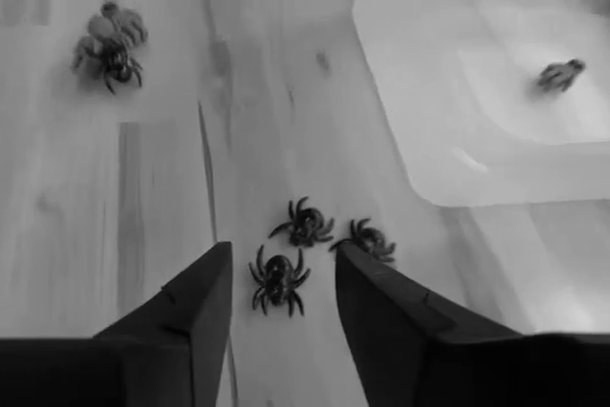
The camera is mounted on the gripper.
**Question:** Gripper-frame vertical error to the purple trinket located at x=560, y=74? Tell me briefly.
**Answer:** Approximately 2.0 inches up.

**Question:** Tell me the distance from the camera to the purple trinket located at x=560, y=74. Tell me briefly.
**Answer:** I'd say 9.6 inches.

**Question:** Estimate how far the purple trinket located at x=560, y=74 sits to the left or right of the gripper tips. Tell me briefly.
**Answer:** About 7.6 inches right, I think.

